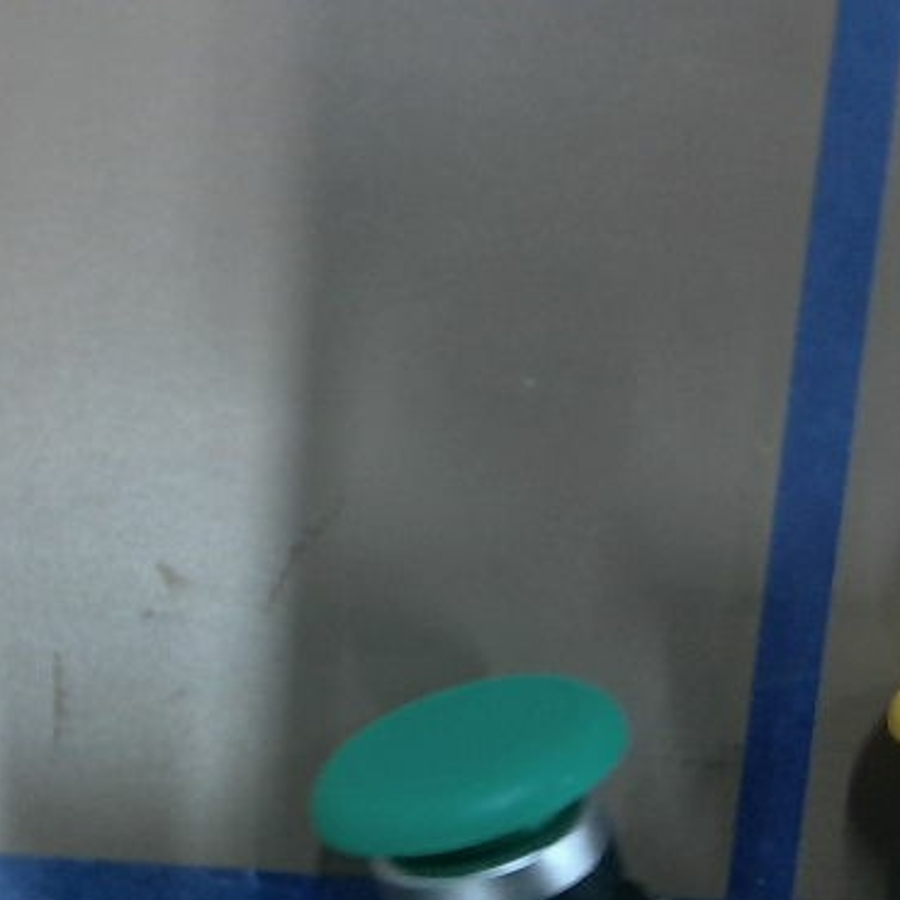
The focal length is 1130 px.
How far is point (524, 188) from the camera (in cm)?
14.8
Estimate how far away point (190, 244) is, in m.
0.145
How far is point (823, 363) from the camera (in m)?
0.156
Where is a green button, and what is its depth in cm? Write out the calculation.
Position in the image: (477, 765)
Endpoints: (315, 811), (623, 719)
Apparent size = √((623 - 315)² + (811 - 719)²) = 321 px
True size ≈ 3.8 cm
Depth = focal length · true size / apparent size = 1130 · 3.8 / 321 = 13.4 cm
